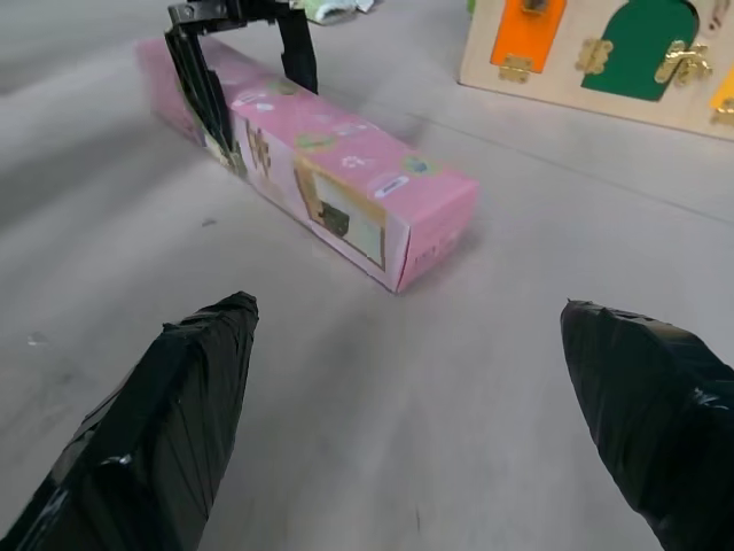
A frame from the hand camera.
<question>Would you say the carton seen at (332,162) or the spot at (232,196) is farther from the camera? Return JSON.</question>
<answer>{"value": "spot at (232,196)"}</answer>
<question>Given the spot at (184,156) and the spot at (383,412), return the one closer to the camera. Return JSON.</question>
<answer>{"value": "spot at (383,412)"}</answer>
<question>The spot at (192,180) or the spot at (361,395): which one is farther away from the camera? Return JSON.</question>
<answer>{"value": "spot at (192,180)"}</answer>
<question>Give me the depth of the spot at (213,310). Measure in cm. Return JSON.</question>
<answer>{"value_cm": 9.1}</answer>
